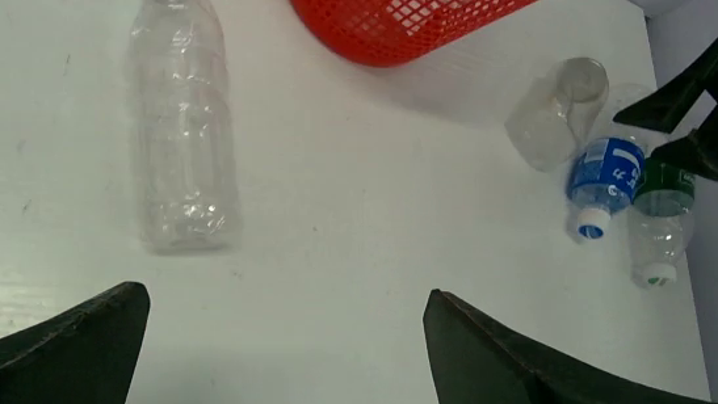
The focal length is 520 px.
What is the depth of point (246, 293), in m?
0.376
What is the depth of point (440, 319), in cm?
13.3
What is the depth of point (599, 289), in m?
0.593
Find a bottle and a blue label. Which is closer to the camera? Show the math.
Bottle: pixel (177, 53), depth ≈ 37.1 cm
Blue label: pixel (612, 160), depth ≈ 56.3 cm
Compare the depths: 37.1 < 56.3
Closer: bottle
